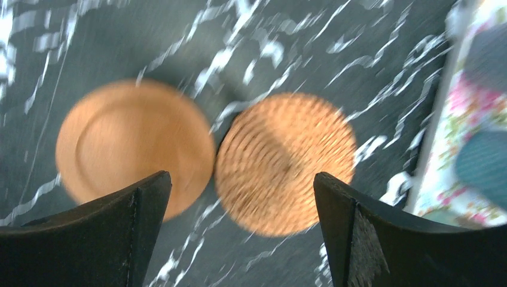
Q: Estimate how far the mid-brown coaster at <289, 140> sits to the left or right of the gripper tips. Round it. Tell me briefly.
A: 3 cm right, more or less.
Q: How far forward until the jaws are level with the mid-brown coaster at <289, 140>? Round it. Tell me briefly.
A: 4 cm ahead.
